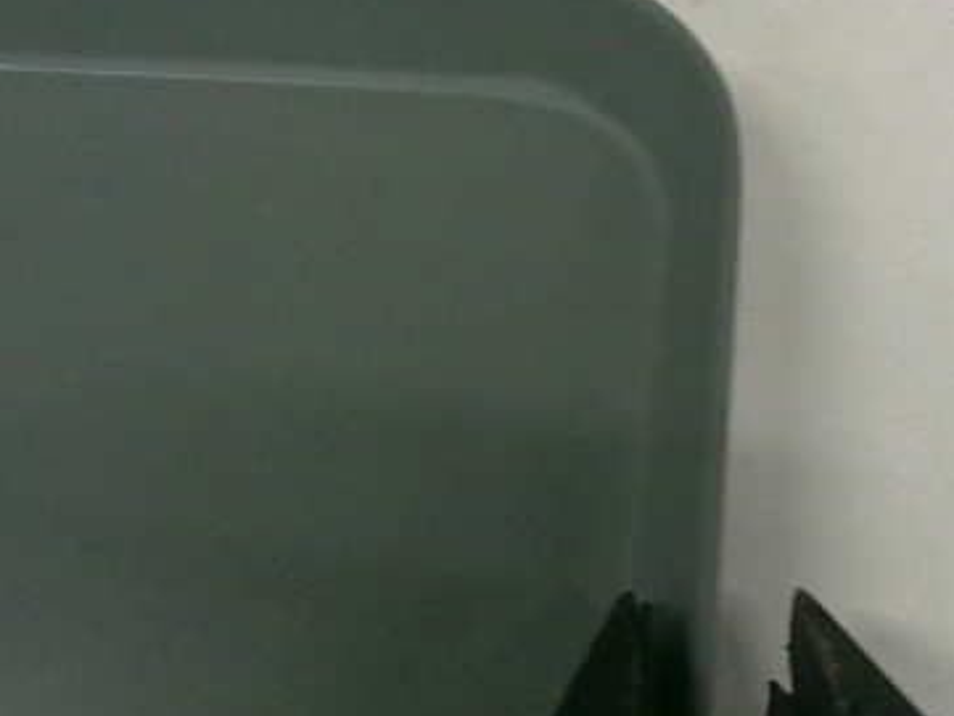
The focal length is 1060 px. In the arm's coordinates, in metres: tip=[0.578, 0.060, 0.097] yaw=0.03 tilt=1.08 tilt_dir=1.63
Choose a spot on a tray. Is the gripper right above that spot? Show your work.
Tray: pixel (239, 313)
Going straight down, the gripper lands at: (705, 625)
Error right in the picture: about -0.058 m
Error up in the picture: about 0.044 m
Picture right, in the arm's axes = (cos(yaw), sin(yaw)) = (cos(0.03), sin(0.03)) = (1.000, 0.030)
Picture up, in the arm's axes = (-sin(yaw), cos(yaw)) = (-0.030, 1.000)
Move = error right * picture right + error up * picture up = -0.058 * (1.000, 0.030) + 0.044 * (-0.030, 1.000) = (-0.059, 0.042) m
Target = tip + move = (0.578, 0.060) + (-0.059, 0.042) = (0.519, 0.102) m
Length of the move = sqrt((-0.059)^2 + 0.042^2) = 0.072 m
Lined up (within 0.02 m)? 0.072 >= 0.02, so no
